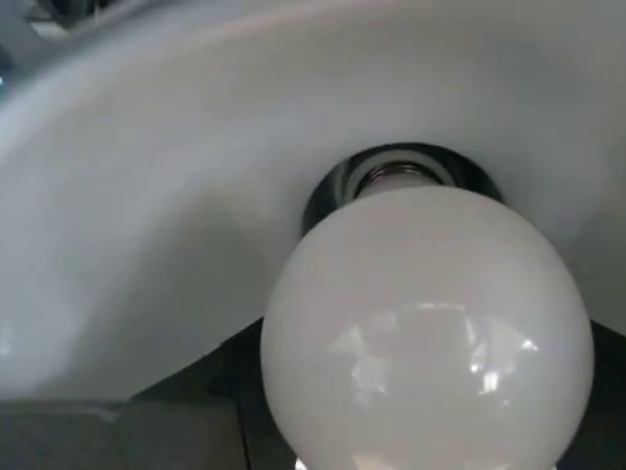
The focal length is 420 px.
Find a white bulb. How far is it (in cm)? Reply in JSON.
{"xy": [428, 337], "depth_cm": 5.8}
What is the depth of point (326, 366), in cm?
6.0
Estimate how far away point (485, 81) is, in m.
0.083
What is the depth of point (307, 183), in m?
0.103
